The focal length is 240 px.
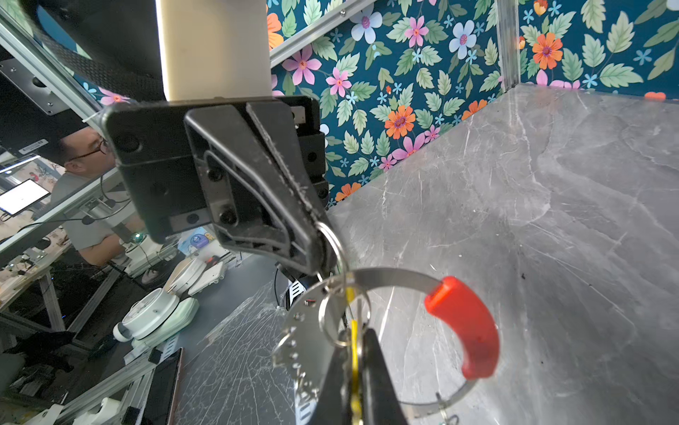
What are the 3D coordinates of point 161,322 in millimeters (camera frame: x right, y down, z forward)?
(-491, 277, 601)

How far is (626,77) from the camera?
51.1 cm

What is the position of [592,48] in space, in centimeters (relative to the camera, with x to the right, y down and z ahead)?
(53.8, -33.5, 54.3)

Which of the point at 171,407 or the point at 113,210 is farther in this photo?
the point at 113,210

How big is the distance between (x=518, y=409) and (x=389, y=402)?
1.043 ft

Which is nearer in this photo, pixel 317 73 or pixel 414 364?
pixel 414 364

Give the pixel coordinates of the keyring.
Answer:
[341,254]

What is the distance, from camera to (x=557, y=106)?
1.908 ft

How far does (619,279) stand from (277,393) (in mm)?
519

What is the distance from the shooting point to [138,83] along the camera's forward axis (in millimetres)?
142

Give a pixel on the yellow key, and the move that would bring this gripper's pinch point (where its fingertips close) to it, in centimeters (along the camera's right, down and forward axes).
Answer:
(354, 360), offset (0.1, -0.5, -2.0)

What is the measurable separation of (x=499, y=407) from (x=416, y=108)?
27.28 inches

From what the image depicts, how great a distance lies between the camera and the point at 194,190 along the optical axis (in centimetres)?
11.7

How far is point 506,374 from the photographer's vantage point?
29.2cm

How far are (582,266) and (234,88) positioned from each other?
1.489ft

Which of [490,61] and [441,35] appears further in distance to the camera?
[490,61]

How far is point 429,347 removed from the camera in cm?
34.9

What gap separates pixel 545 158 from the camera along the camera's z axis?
1.606ft

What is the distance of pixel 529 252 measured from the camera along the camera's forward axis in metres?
0.378
